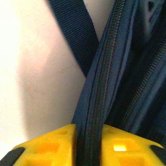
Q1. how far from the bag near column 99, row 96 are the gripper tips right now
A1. approx 34 millimetres

